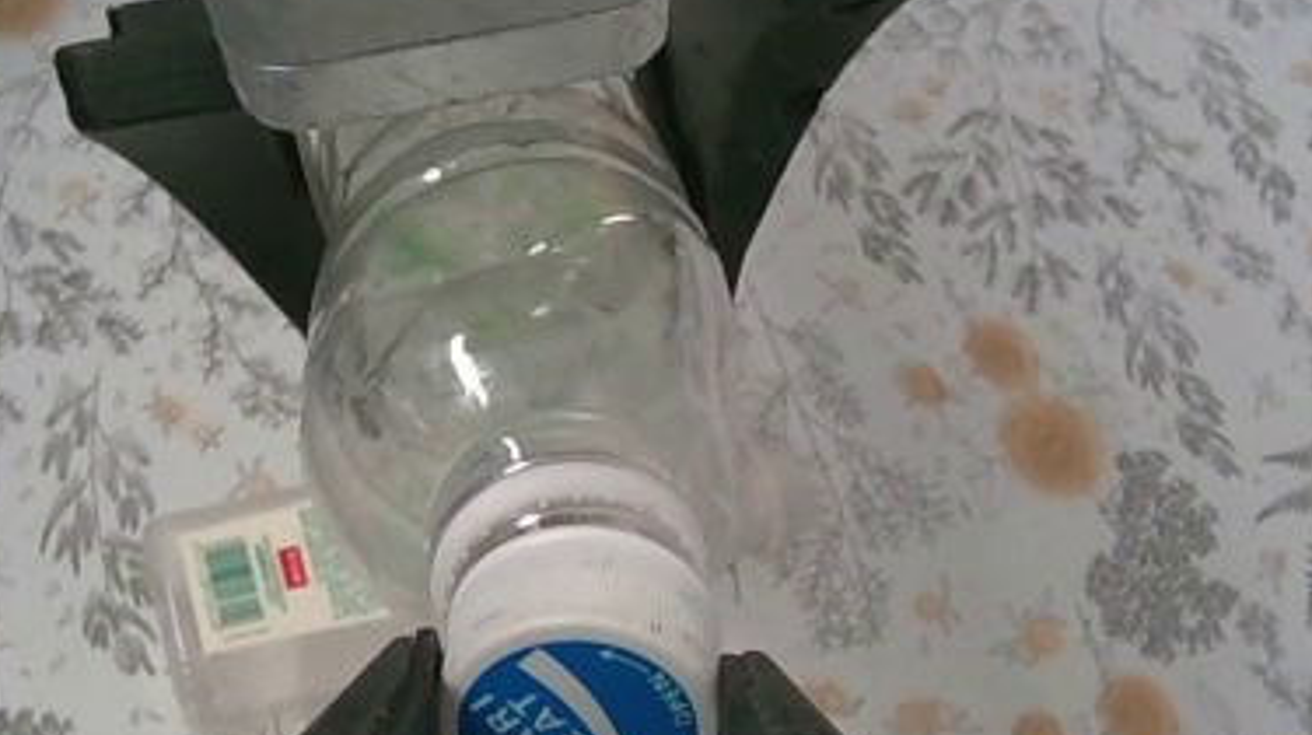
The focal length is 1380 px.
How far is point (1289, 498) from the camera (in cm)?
52.8
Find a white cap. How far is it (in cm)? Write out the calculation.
Position in the image: (579, 628)
Edges: (446, 652), (718, 633)
Apparent span = √((718 - 446)² + (652 - 633)²) = 273 px
Real span ≈ 2.8 cm
Depth = focal length · real span / apparent span = 1380 · 2.8 / 273 = 14.2 cm
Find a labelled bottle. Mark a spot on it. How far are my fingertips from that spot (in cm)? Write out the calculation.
Where the fingertips would meet: at (581, 679), depth ≈ 14.9 cm
Labelled bottle: at (516, 404), depth ≈ 16.3 cm
Ahead = object depth - fingertip depth = 16.3 - 14.9 = 1.4 cm
Right of the fingertips ≈ -0.8 cm
Down from the fingertips ≈ -3.1 cm
Total distance = √(ahead² + right² + down²) = √(1.4² + (-0.8)² + (-3.1)²) = 3.5 cm
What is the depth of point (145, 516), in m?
0.451
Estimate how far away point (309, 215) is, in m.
0.208
